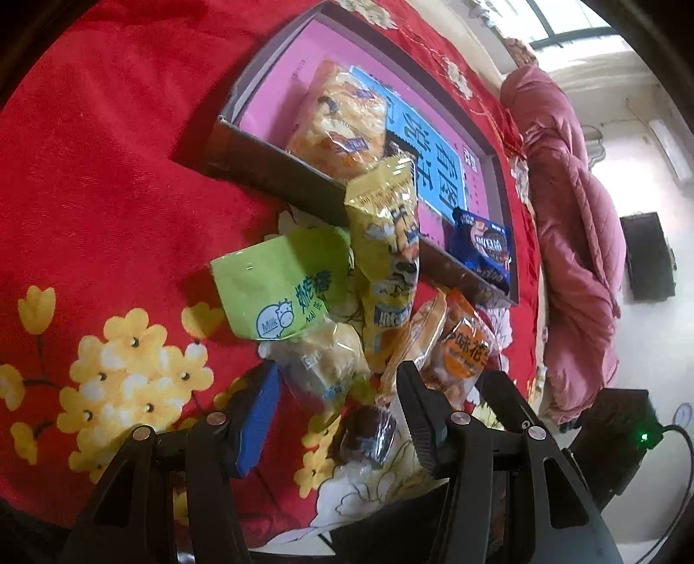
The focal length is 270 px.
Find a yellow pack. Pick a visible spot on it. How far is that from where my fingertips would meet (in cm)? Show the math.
Where the fingertips would meet: pixel (341, 367), depth ≈ 13.1 cm
Yellow pack: pixel (381, 198), depth ≈ 9.6 cm
Forward = object depth - fingertip depth = 9.6 - 13.1 = -3.5 cm
Right of the fingertips ≈ 1.6 cm
Down from the fingertips ≈ -7.2 cm
Distance = √(forward² + right² + down²) = √((-3.5)² + 1.6² + (-7.2)²) = 8.2 cm
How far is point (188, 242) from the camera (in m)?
0.091
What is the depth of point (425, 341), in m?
0.147
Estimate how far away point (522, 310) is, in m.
0.359
